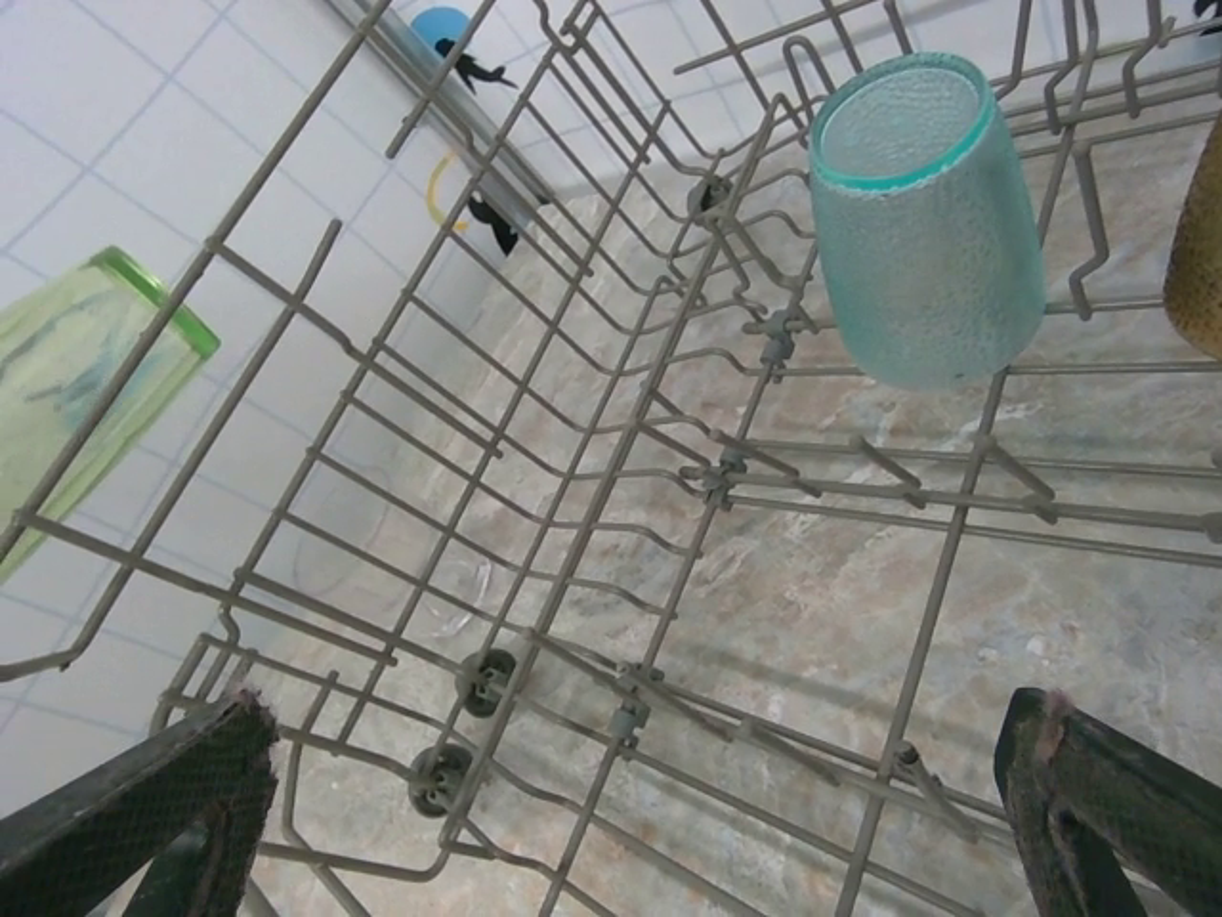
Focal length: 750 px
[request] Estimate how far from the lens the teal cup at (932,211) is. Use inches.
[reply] 8.6
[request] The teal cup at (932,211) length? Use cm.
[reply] 11.4
